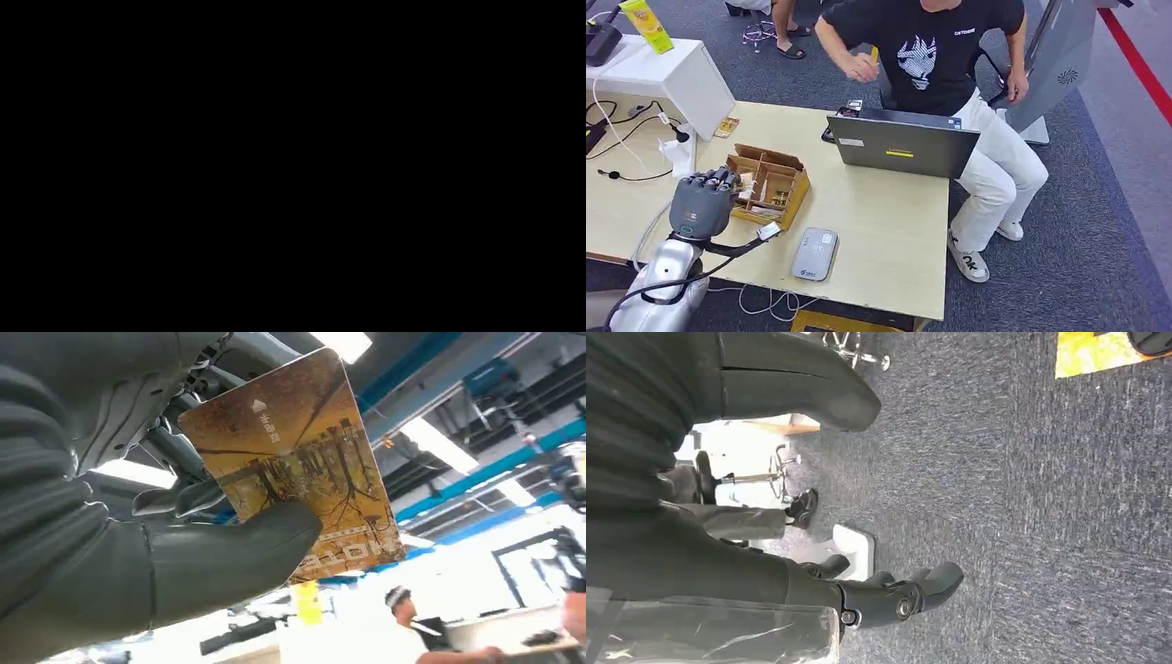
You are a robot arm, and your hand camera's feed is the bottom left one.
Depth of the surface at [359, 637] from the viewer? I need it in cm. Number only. 55.4
